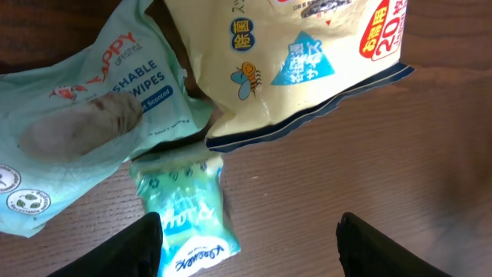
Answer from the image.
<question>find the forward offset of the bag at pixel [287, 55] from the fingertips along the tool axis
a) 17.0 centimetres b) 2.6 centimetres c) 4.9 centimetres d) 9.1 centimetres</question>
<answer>c) 4.9 centimetres</answer>
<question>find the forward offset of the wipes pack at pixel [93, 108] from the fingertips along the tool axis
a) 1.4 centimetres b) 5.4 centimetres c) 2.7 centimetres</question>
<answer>c) 2.7 centimetres</answer>
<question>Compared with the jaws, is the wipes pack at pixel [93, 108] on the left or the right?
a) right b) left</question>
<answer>b) left</answer>
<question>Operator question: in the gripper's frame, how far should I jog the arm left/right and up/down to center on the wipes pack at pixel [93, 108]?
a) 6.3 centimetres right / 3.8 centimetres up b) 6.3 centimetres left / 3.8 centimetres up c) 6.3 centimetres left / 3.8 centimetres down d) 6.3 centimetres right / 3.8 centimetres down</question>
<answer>b) 6.3 centimetres left / 3.8 centimetres up</answer>
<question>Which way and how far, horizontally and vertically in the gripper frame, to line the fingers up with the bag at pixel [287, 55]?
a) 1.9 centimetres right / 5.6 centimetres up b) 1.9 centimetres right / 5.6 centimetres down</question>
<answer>a) 1.9 centimetres right / 5.6 centimetres up</answer>
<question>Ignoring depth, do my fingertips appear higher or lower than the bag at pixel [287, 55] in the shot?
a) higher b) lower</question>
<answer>b) lower</answer>
